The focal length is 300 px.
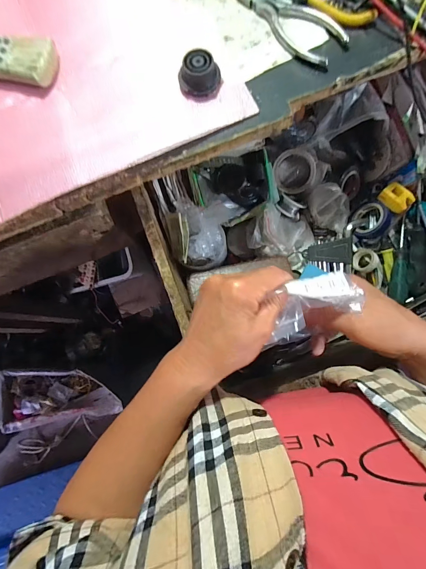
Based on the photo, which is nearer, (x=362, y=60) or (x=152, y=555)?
(x=152, y=555)

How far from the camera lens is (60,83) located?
31.7 cm

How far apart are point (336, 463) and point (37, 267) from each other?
45.5 cm

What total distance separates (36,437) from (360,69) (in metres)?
1.345

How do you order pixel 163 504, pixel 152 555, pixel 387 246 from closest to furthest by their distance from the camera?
pixel 152 555
pixel 163 504
pixel 387 246

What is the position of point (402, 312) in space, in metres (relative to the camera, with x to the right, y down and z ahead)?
(0.178, 0.027, 0.285)

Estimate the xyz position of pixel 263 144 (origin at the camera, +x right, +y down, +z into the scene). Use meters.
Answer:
(0.070, -0.194, 0.421)

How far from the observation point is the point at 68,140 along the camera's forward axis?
0.297 m

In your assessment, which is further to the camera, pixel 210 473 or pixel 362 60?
pixel 362 60

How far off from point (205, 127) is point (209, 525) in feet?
1.017

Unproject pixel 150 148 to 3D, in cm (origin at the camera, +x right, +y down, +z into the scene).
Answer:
(-6.0, -12.9, 28.9)

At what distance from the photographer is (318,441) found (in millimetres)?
225

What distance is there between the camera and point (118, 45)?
1.037 ft

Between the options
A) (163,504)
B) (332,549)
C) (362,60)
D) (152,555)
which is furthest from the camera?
(362,60)

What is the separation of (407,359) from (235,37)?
0.364 meters

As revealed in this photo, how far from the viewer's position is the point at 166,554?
18.1cm

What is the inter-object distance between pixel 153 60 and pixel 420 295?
442 mm

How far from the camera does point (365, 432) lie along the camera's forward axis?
22.5 centimetres

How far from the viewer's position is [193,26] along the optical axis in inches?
12.17

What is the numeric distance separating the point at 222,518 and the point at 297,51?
0.390 m

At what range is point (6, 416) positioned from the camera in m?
0.912

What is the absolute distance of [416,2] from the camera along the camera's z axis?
278mm

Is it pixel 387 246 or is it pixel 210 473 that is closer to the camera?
pixel 210 473
